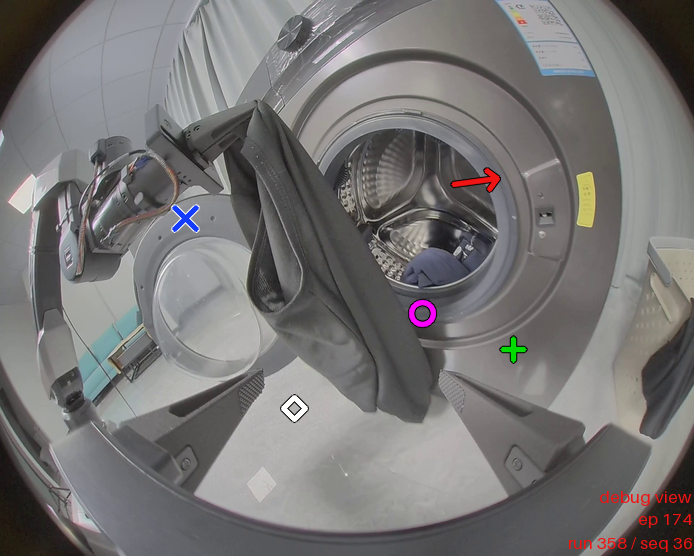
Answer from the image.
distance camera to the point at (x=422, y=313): 309mm
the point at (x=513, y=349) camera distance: 222mm
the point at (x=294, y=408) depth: 567mm
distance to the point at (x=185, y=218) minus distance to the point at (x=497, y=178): 137mm
